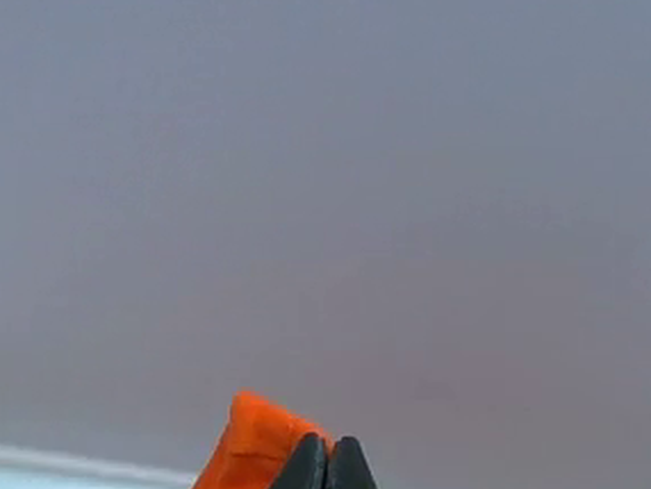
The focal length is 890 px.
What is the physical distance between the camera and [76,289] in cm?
41.3

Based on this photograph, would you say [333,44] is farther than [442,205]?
No

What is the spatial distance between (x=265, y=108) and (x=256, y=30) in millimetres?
35

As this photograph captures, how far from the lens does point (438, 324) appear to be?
460 mm

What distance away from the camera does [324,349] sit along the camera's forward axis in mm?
469

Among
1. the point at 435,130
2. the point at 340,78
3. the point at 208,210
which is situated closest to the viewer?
the point at 340,78

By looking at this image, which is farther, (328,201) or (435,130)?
(328,201)

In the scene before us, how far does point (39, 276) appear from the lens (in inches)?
15.85

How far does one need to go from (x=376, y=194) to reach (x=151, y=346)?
14.9 centimetres

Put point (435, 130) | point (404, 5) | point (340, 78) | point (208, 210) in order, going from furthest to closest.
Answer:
point (208, 210)
point (435, 130)
point (340, 78)
point (404, 5)

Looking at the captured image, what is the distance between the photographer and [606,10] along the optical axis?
32.0 centimetres

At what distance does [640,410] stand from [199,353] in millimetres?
290

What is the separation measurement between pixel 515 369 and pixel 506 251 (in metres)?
0.112

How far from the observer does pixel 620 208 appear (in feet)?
1.326

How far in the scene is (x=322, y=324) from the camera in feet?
1.478

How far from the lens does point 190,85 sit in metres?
0.330

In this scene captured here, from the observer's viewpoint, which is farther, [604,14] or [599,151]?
[599,151]

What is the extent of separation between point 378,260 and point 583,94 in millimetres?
120

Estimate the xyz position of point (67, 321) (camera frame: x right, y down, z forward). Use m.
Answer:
(-0.123, 0.038, 0.431)

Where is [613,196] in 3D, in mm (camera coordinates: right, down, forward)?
(129, -21, 396)

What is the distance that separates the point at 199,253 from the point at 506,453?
0.291m

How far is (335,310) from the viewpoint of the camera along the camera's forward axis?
44.3cm

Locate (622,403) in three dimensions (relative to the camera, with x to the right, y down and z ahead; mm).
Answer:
(188, 100, 547)
